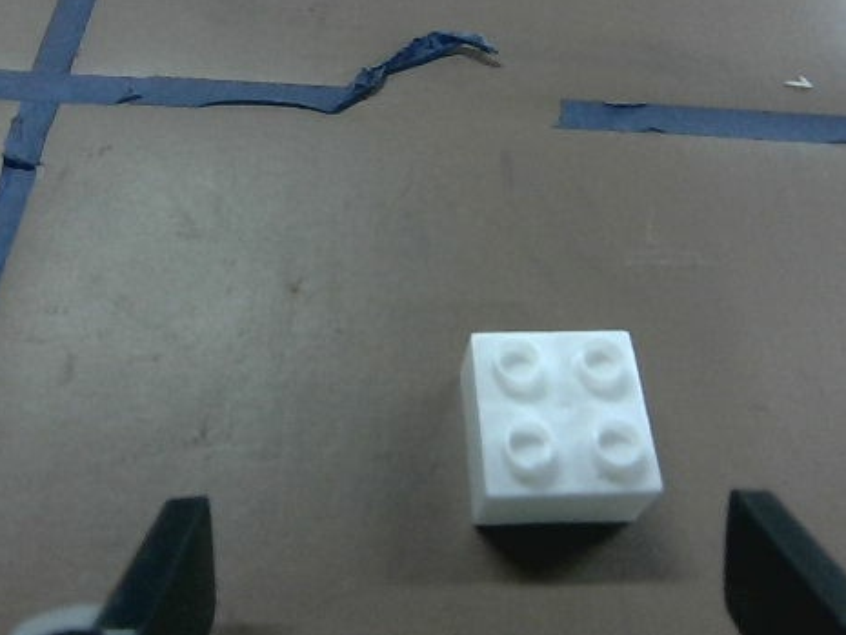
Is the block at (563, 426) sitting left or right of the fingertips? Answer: right
